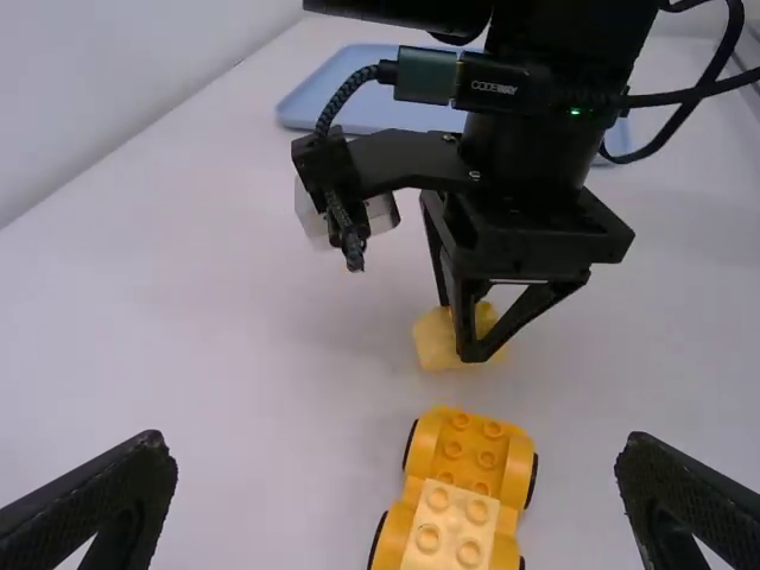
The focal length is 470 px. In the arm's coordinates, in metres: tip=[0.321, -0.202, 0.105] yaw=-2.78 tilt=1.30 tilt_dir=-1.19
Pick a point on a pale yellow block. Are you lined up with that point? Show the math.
Pale yellow block: at (455, 519)
Where the gripper would land, going straight down: below the picture
Gap right in the picture ≈ 0.018 m
Gap up in the picture ≈ 0.027 m
Picture right, in the arm's axes = (cos(yaw), sin(yaw)) = (cos(-2.78), sin(-2.78)) = (-0.935, -0.354)
Picture up, in the arm's axes = (-sin(yaw), cos(yaw)) = (0.354, -0.935)
Move = gap right × picture right + gap up × picture up = 0.018 × (-0.935, -0.354) + 0.027 × (0.354, -0.935) = (-0.007, -0.032) m
Goal = tip + move = (0.321, -0.202) + (-0.007, -0.032) = (0.314, -0.234) m
Distance to move = √((-0.007)² + (-0.032)²) = 0.033 m
Lined up (within 0.02 m)? 0.033 ≥ 0.02, so no
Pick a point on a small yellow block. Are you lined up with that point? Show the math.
Small yellow block: at (434, 335)
Where the gripper would land, going straight down: below the picture
Gap right in the picture ≈ 0.017 m
Gap up in the picture ≈ 0.130 m
Picture right, in the arm's axes = (cos(yaw), sin(yaw)) = (cos(-2.78), sin(-2.78)) = (-0.935, -0.354)
Picture up, in the arm's axes = (-sin(yaw), cos(yaw)) = (0.354, -0.935)
Move = gap right × picture right + gap up × picture up = 0.017 × (-0.935, -0.354) + 0.130 × (0.354, -0.935) = (0.030, -0.128) m
Goal = tip + move = (0.321, -0.202) + (0.030, -0.128) = (0.351, -0.330) m
Distance to move = √(0.030² + (-0.128)²) = 0.131 m
Lined up (within 0.02 m)? 0.131 ≥ 0.02, so no
